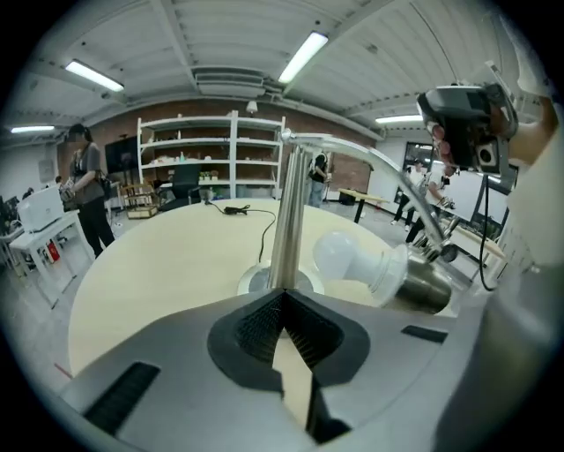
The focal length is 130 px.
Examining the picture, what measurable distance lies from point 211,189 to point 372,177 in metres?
5.419

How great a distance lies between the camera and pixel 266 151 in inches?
120.75

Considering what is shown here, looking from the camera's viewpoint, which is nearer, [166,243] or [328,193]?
[166,243]

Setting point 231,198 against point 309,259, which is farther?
point 231,198

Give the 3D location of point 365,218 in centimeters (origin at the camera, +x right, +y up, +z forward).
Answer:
(219.3, 14.8, 331.4)

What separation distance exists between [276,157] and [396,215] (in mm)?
3545

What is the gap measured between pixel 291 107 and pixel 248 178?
2.096 m

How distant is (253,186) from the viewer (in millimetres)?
3374

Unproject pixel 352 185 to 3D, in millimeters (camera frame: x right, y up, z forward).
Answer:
(2493, 1399, 4478)

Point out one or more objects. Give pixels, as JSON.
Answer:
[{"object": "white bulb", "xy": [346, 258]}]

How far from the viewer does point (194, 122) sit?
195.7cm

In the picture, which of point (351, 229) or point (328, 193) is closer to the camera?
point (351, 229)

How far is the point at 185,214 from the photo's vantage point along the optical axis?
0.514 m

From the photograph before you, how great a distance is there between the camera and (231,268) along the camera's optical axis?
0.898ft

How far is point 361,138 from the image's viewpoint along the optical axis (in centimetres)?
377.2

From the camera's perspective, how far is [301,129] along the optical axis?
3.120 metres

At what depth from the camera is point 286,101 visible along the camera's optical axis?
238.7cm

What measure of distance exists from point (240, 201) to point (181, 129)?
126.39 inches
